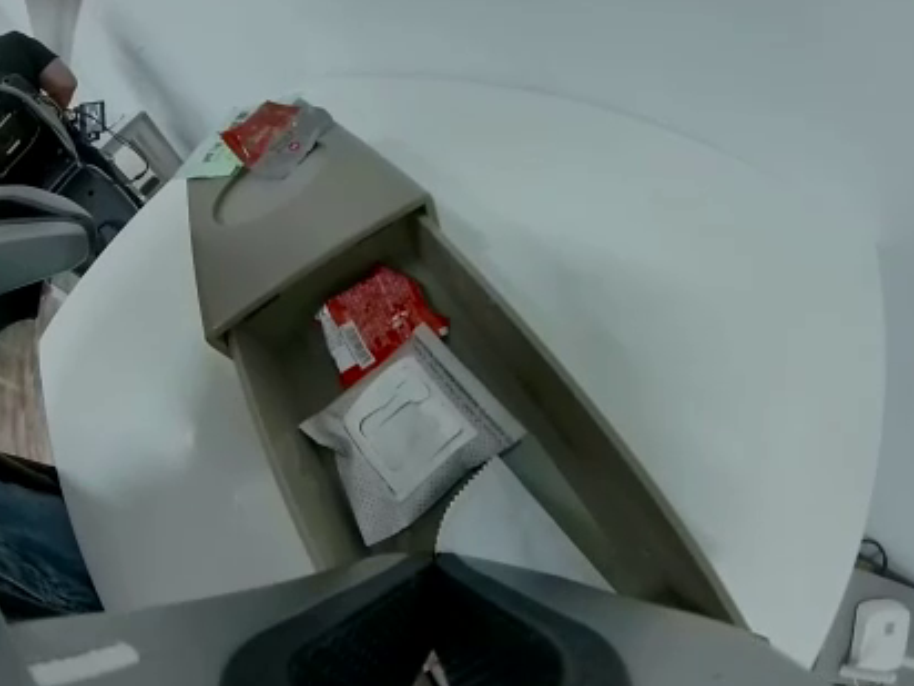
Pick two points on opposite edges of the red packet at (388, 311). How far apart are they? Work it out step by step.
Physical span ≈ 5.7 cm
Endpoints: (327, 345), (422, 293)
Span in pixels = √((422 - 327)² + (345 - 293)²) = 108 px
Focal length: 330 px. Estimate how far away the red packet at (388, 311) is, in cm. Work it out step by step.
Distance from the camera = focal length · physical span / span in pixels = 330 · 5.7 / 108 = 17.4 cm
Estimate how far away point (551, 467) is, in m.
0.140
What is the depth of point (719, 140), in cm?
20.7
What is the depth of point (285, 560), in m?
0.153
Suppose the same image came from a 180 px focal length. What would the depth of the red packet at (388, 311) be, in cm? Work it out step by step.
Distance from the camera = focal length · physical span / span in pixels = 180 · 5.7 / 108 = 9.5 cm
